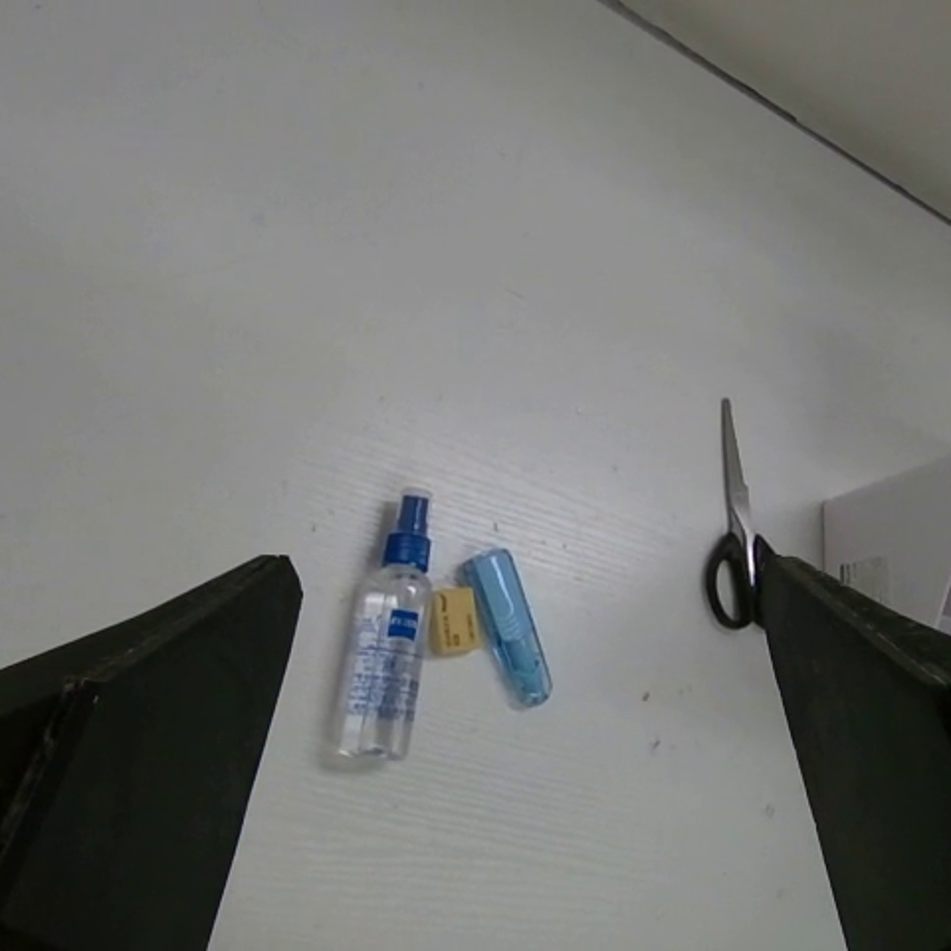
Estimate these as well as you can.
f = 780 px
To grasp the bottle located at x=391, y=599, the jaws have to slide left.
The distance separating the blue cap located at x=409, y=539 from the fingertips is 9.5 in.
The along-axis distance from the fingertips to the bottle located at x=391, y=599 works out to 4.3 in.
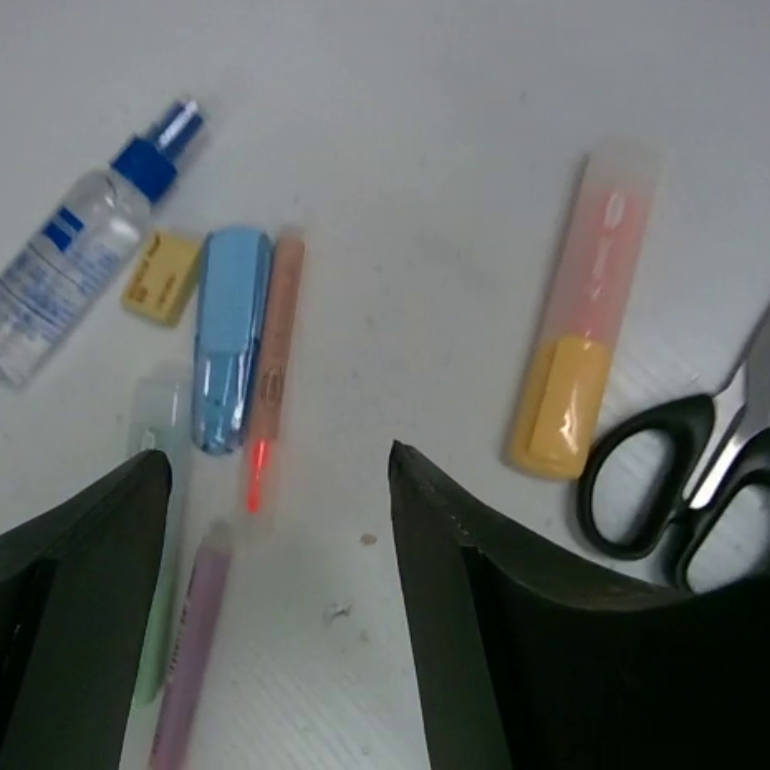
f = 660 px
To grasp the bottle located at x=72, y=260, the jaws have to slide left.
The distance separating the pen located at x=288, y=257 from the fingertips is 4.5 in.
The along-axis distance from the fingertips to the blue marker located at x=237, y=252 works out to 4.4 in.
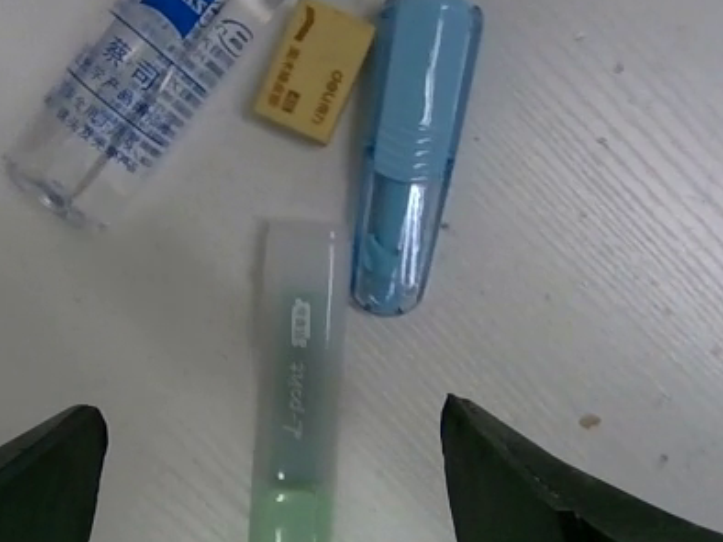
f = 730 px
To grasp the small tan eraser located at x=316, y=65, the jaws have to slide right.
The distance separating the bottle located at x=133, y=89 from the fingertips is 3.4 in.
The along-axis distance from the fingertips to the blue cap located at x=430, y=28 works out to 3.7 in.
